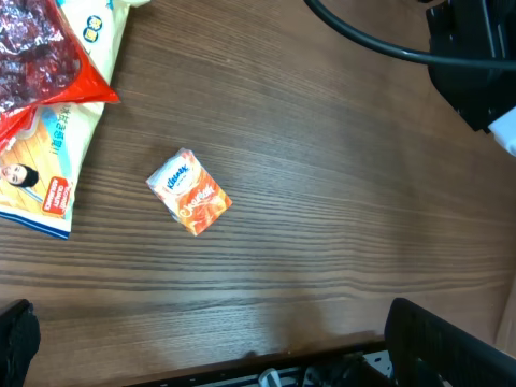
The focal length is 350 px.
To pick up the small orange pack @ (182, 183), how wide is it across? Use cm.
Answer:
Close to 5.1 centimeters.
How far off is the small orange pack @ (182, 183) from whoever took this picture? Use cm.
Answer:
The camera is 32.7 centimeters from the small orange pack @ (182, 183).
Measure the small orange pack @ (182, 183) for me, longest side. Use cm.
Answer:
I'd guess 7.3 centimeters.
